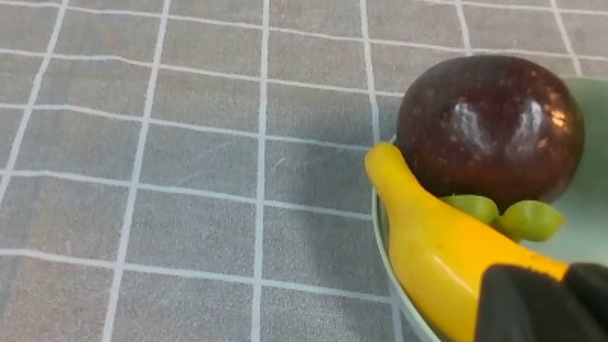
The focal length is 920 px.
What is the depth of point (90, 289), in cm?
31.1
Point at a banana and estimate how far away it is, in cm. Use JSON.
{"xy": [440, 248], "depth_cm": 28.5}
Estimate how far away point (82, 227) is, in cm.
33.2
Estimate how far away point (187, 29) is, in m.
0.427
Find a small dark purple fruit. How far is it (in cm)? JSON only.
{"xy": [490, 125], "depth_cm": 30.7}
